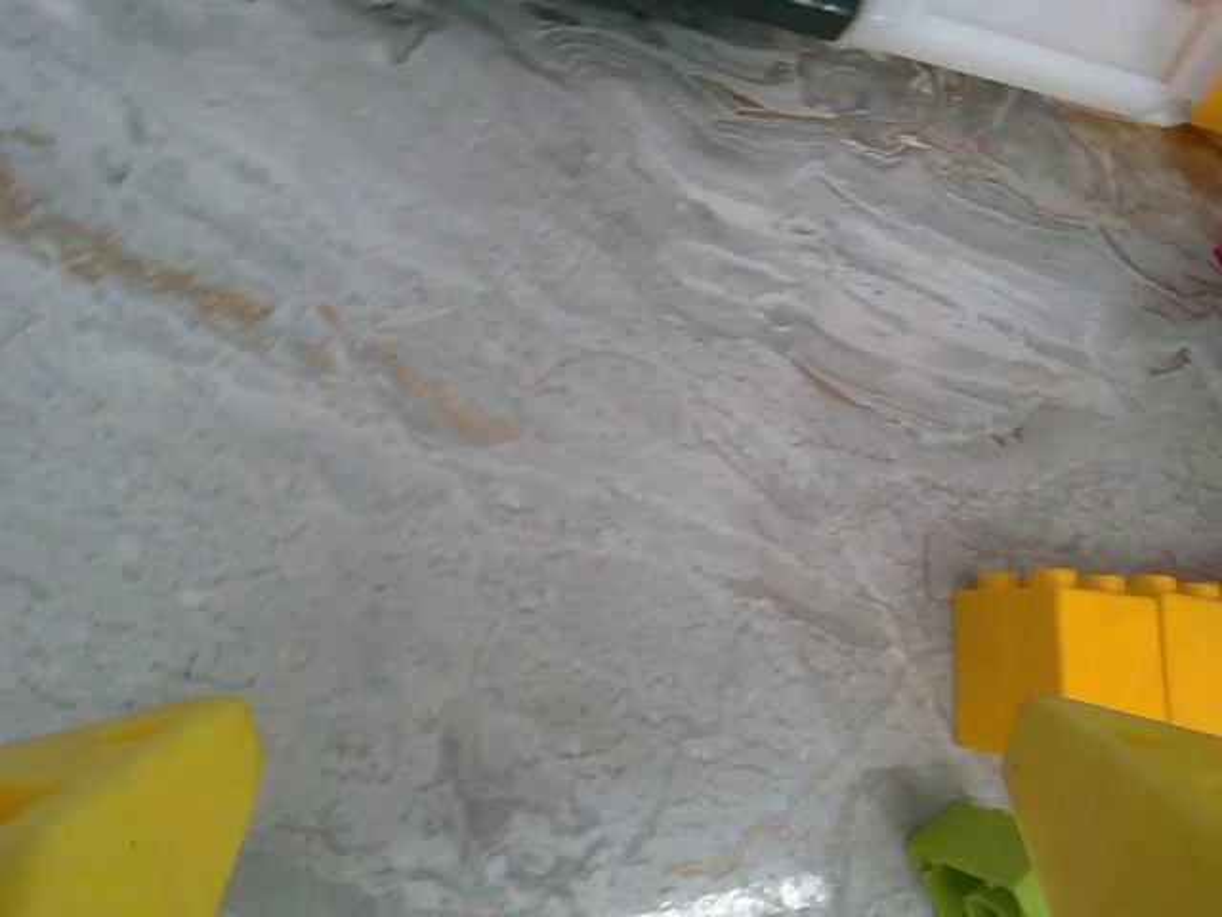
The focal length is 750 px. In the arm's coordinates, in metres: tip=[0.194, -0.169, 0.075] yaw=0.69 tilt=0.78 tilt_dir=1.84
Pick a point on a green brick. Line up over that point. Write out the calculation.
Green brick: pixel (974, 860)
Where the gripper would land: (514, 706)
Error right in the image ≈ 0.097 m
Error up in the image ≈ -0.033 m
Image right, in the arm's axes = (cos(yaw), sin(yaw)) = (cos(0.69), sin(0.69)) = (0.771, 0.637)
Image up, in the arm's axes = (-sin(yaw), cos(yaw)) = (-0.637, 0.771)
Move = error right × image right + error up × image up = 0.097 × (0.771, 0.637) + (-0.033) × (-0.637, 0.771) = (0.096, 0.036) m
Goal = tip + move = (0.194, -0.169) + (0.096, 0.036) = (0.290, -0.133) m
Length of the move = √(0.096² + 0.036²) = 0.103 m
Lined up already (within 0.02 m)? 0.103 ≥ 0.02, so no
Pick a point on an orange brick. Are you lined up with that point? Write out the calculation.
Orange brick: pixel (1079, 650)
Where the gripper would land: (514, 706)
Error right in the image ≈ 0.118 m
Error up in the image ≈ 0.011 m
Image right, in the arm's axes = (cos(yaw), sin(yaw)) = (cos(0.69), sin(0.69)) = (0.771, 0.637)
Image up, in the arm's axes = (-sin(yaw), cos(yaw)) = (-0.637, 0.771)
Move = error right × image right + error up × image up = 0.118 × (0.771, 0.637) + 0.011 × (-0.637, 0.771) = (0.084, 0.084) m
Goal = tip + move = (0.194, -0.169) + (0.084, 0.084) = (0.278, -0.085) m
Length of the move = √(0.084² + 0.084²) = 0.119 m
Lined up (within 0.02 m)? 0.119 ≥ 0.02, so no
